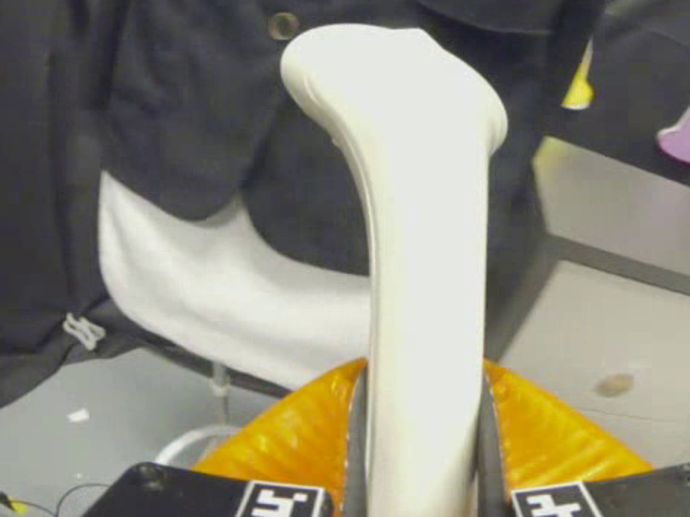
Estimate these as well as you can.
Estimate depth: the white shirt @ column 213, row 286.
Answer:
16.3 in
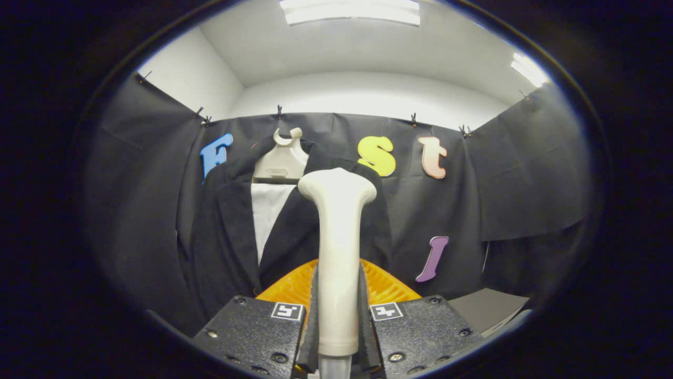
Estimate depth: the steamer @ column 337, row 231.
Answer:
4.7 in
